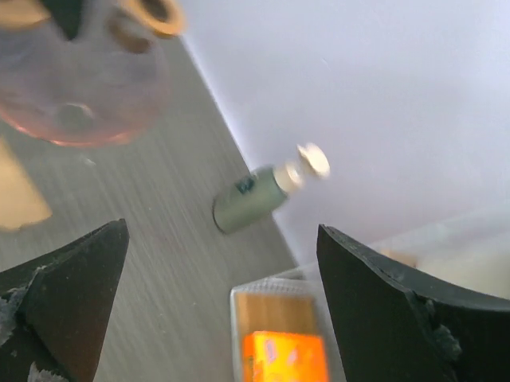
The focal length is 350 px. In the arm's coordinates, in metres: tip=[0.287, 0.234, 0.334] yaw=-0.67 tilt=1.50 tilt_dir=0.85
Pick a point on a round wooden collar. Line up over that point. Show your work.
Round wooden collar: at (151, 16)
Spot straight below the gripper: (31, 343)
Gap right in the picture ≈ -0.006 m (as if seen from straight overhead; perspective puts the point's pixel right of the landing spot)
Gap up in the picture ≈ 0.400 m
Picture right, in the arm's axes = (cos(yaw), sin(yaw)) = (cos(-0.67), sin(-0.67)) = (0.784, -0.621)
Picture up, in the arm's axes = (-sin(yaw), cos(yaw)) = (0.621, 0.784)
Move = gap right × picture right + gap up × picture up = -0.006 × (0.784, -0.621) + 0.400 × (0.621, 0.784) = (0.244, 0.317) m
Goal = tip + move = (0.287, 0.234) + (0.244, 0.317) = (0.531, 0.551) m
Distance to move = √(0.244² + 0.317²) = 0.400 m
Lined up to begin with (within 0.02 m)? 0.400 ≥ 0.02, so no
